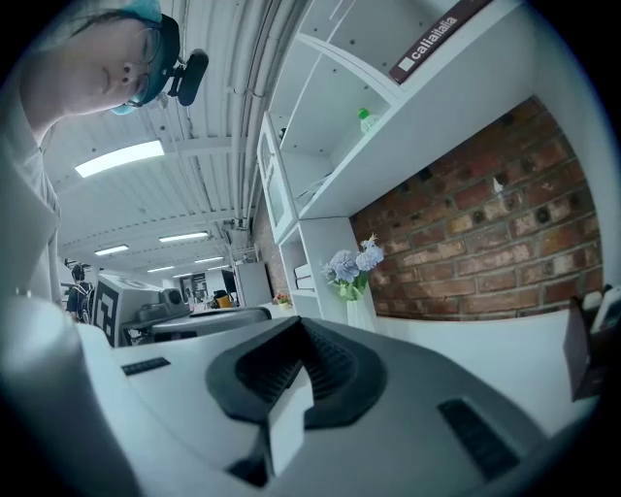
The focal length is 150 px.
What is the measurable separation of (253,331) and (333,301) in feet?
1.330

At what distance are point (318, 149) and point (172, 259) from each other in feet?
14.497

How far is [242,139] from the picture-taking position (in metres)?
1.529

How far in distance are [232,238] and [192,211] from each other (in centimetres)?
127.2

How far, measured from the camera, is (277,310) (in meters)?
1.591

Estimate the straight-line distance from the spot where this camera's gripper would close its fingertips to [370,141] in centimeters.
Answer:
27.6

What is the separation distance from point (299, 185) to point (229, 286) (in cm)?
377.4

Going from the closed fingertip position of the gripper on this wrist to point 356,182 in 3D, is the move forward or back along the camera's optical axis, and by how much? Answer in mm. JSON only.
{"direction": "forward", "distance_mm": 219}

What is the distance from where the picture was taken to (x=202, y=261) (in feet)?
11.403

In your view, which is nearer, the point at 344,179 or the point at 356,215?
the point at 344,179

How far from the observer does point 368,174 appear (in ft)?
0.979

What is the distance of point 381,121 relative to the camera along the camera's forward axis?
16.5 cm

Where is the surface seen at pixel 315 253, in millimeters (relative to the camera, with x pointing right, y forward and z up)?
(47, 473, -19)

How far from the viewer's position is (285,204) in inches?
20.18

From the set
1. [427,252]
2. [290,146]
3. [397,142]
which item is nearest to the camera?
[397,142]

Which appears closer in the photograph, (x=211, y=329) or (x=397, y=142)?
(x=211, y=329)

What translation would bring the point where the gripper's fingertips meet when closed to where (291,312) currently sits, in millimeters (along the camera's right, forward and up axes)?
(-87, 1264, -579)

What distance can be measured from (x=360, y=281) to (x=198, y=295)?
4295 mm

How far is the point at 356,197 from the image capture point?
415 mm

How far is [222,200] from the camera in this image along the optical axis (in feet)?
9.076

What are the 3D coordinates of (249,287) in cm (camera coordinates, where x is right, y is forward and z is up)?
(-91.4, 248.7, -71.3)

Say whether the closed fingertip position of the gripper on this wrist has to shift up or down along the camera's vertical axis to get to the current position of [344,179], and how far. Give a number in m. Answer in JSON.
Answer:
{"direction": "up", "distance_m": 0.207}

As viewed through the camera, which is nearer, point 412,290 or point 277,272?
point 412,290

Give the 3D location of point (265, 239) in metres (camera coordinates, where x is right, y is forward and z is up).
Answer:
(-0.633, 2.543, 0.152)

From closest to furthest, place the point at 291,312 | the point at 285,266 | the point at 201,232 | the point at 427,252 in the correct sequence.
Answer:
the point at 427,252
the point at 285,266
the point at 291,312
the point at 201,232

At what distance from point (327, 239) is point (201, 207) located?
3.225 m

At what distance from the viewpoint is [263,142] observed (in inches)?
28.30
